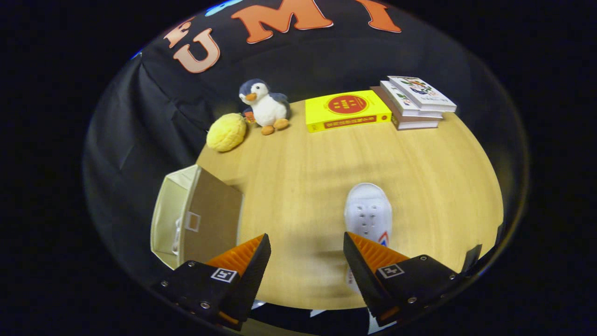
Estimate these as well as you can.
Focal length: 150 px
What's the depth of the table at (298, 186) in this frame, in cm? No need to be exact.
37 cm
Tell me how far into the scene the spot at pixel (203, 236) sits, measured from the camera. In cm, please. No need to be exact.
23 cm
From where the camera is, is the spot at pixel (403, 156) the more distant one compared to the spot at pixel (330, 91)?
no
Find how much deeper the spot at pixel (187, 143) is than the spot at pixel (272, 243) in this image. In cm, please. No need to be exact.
51 cm
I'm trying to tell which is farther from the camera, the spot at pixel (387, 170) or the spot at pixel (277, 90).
the spot at pixel (277, 90)
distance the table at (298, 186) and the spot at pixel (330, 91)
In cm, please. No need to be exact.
55 cm
